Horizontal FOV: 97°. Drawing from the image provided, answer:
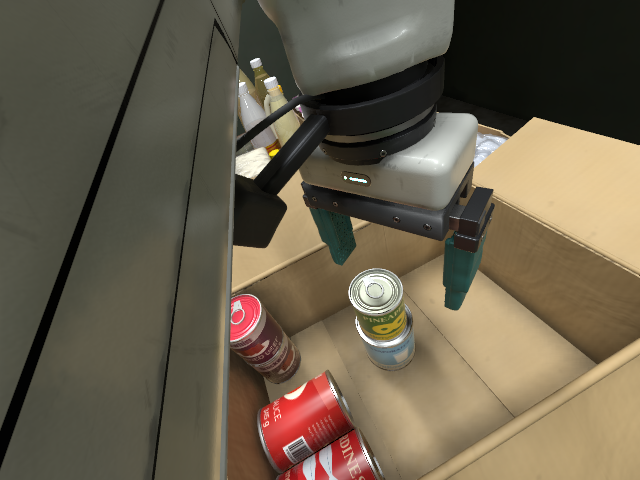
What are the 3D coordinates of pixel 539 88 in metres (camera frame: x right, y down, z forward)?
(1.346, -0.929, 1.729)

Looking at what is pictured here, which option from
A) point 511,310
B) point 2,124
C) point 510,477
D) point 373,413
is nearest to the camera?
point 2,124

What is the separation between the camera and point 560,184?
325mm

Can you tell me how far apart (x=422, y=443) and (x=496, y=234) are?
0.929 feet

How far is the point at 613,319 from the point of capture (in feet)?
0.965

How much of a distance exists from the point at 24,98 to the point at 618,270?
0.390 m

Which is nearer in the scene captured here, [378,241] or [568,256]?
[568,256]

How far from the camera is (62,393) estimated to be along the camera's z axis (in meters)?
0.020

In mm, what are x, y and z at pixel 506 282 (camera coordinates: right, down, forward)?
(278, 63, 420)

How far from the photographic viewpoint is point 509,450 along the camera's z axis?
20.2 centimetres

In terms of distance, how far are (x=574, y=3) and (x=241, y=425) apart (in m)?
2.206

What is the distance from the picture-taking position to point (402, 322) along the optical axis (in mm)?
334

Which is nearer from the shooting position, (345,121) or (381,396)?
(345,121)

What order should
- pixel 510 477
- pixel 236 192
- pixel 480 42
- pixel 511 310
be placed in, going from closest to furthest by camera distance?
pixel 236 192
pixel 510 477
pixel 511 310
pixel 480 42

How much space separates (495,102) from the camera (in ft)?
6.709

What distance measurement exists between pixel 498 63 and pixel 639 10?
2.371 feet

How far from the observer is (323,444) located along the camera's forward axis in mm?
328

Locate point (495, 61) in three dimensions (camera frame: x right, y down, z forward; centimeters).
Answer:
(118.1, -120.2, 189.9)

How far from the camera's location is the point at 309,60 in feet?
0.356

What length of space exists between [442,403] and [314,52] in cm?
40.8

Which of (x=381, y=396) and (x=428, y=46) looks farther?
(x=381, y=396)

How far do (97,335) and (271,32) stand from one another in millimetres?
2163

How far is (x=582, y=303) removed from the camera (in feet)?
1.045
